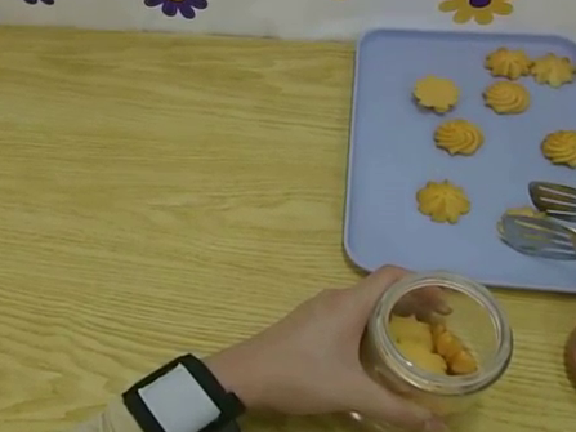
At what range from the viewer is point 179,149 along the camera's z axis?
1.998 ft

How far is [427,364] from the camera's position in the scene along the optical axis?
463 mm

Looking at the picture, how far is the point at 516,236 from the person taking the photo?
0.535 metres

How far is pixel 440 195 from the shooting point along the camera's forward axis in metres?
0.553

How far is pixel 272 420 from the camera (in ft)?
1.563

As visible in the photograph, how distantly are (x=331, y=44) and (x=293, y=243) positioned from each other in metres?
0.264

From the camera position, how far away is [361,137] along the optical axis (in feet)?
1.953

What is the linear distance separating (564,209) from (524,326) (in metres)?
0.120

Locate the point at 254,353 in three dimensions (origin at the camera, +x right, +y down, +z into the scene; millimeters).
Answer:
(-22, 95, 425)

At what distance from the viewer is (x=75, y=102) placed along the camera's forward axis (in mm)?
645

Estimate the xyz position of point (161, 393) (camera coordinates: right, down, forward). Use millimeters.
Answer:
(-75, 116, 400)

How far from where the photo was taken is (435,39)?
2.170 ft

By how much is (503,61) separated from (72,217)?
1.447 ft

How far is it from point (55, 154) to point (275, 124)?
212mm

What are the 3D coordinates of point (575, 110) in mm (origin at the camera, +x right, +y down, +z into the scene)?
(261, -108, 608)

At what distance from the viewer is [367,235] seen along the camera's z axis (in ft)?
1.777
